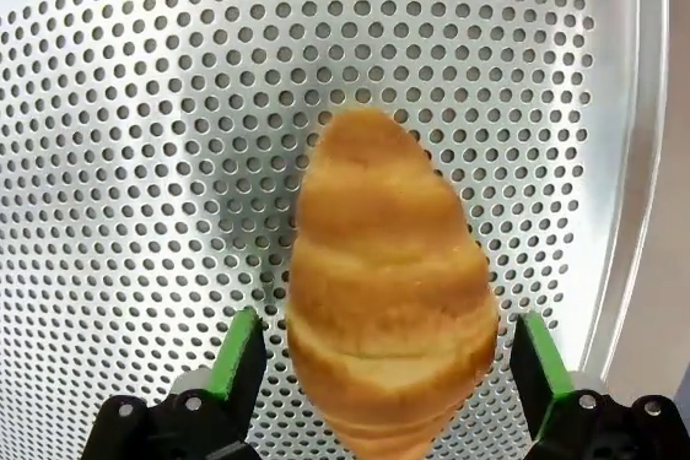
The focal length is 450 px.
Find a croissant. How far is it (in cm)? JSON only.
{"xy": [387, 275], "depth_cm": 11.5}
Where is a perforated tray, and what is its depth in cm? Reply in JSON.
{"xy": [141, 80], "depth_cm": 12.7}
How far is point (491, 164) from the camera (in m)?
0.154
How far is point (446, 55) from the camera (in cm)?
13.9
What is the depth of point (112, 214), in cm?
14.1
